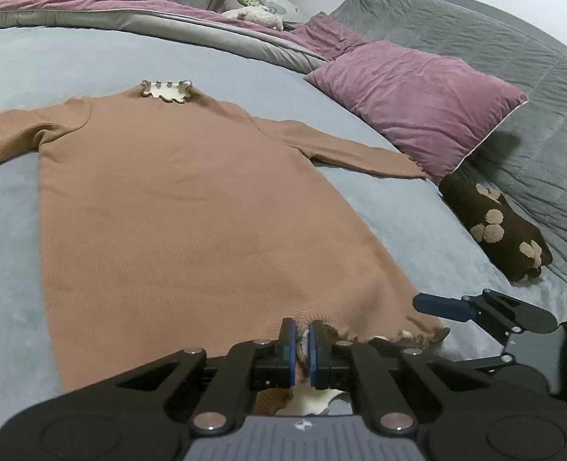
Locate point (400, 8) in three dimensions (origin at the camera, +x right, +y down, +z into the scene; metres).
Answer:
(0.521, -1.047, 1.137)

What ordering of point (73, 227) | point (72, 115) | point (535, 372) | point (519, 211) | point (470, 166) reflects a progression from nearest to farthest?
1. point (535, 372)
2. point (73, 227)
3. point (72, 115)
4. point (519, 211)
5. point (470, 166)

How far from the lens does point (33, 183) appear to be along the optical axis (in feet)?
0.732

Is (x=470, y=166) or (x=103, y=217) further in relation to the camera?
(x=470, y=166)

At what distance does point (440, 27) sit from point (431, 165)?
0.770 metres

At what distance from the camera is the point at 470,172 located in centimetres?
82.5

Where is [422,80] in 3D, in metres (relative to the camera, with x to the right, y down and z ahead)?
(0.379, -0.425, 0.752)

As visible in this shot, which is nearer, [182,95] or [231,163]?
[231,163]

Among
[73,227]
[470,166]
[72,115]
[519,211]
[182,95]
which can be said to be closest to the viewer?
[73,227]

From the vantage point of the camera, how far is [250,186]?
13.83 inches

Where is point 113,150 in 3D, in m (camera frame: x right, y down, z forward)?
(-0.183, -0.088, 0.299)

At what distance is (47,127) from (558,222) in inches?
41.23

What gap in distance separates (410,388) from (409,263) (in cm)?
32.9

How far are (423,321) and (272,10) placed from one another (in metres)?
1.960

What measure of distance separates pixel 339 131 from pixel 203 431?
2.302ft

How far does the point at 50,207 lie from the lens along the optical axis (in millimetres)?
208

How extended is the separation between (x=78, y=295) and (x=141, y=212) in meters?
0.099

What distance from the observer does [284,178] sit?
1.293ft

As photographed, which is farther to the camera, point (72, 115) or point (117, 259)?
point (72, 115)

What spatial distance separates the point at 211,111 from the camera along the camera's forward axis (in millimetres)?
479

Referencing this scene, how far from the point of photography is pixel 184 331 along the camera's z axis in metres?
0.191

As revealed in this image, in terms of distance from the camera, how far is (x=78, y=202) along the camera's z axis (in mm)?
228

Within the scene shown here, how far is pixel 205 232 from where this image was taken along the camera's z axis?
26.8 centimetres
